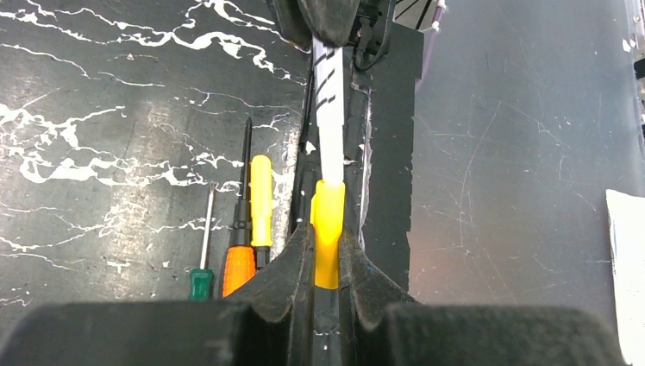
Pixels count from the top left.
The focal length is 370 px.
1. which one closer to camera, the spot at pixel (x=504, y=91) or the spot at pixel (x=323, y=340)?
The spot at pixel (x=323, y=340)
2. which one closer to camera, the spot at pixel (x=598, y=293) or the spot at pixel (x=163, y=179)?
The spot at pixel (x=163, y=179)
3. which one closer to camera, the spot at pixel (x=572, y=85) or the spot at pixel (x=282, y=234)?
The spot at pixel (x=282, y=234)
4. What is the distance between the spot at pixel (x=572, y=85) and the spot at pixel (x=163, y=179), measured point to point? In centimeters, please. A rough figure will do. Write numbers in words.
Fifty-four centimetres
